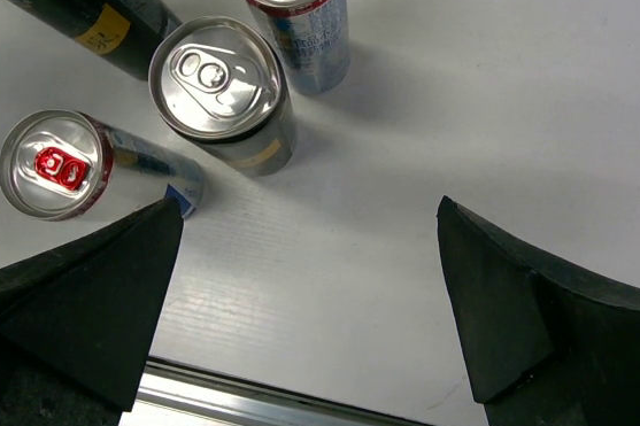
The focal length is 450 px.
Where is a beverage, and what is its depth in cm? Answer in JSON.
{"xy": [217, 83], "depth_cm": 18.7}
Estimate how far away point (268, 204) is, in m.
0.325
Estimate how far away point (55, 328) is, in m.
0.082
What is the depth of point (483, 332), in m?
0.105
